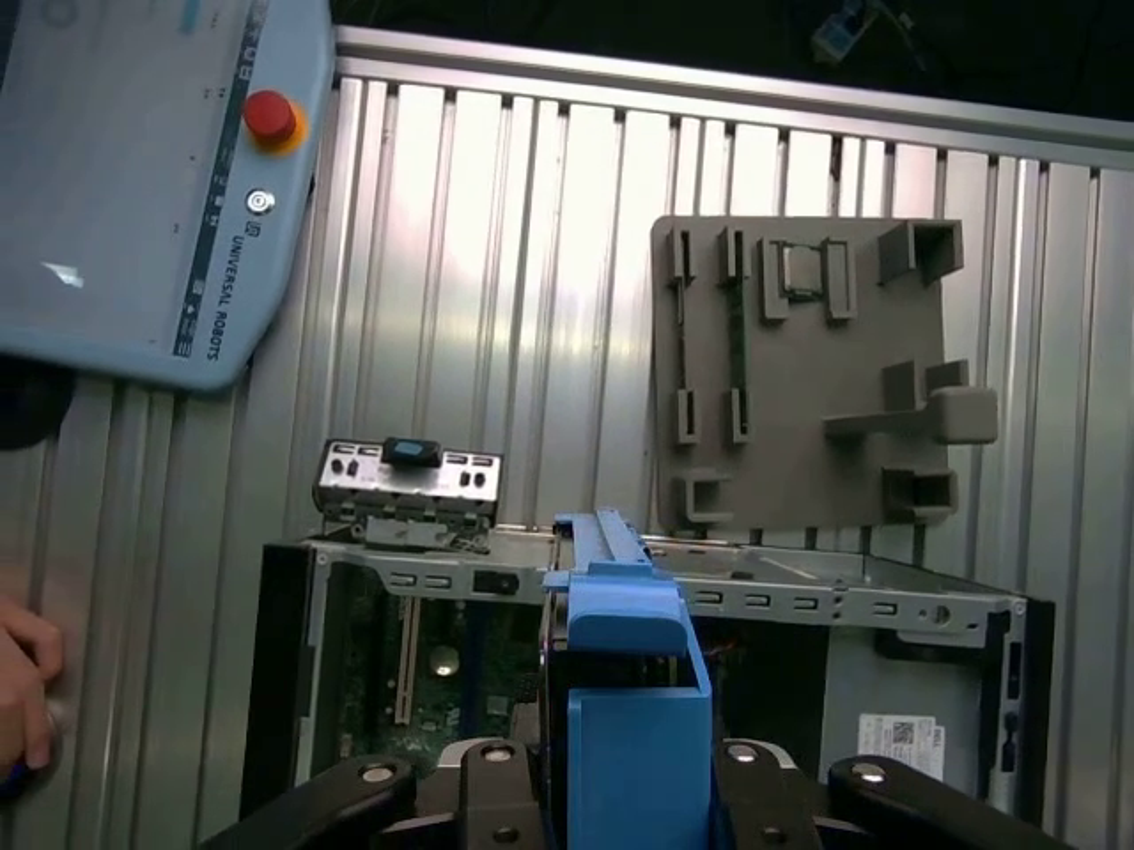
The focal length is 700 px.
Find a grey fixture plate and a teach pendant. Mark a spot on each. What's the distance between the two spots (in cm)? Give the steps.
Grey fixture plate: at (798, 374), depth ≈ 48.7 cm
Teach pendant: at (142, 179), depth ≈ 44.0 cm
Difference in the image plane ≈ 44.7 cm
Depth difference = 48.7 - 44.0 = 4.7 cm
Distance = sqrt(difference in the image plane^2 + depth difference^2) = sqrt(44.7^2 + 4.7^2) = 44.9 cm
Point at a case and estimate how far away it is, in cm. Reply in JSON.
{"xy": [284, 656], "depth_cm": 29.8}
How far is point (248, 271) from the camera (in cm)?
43.7
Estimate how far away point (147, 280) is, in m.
0.437
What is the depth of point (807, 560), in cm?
48.1
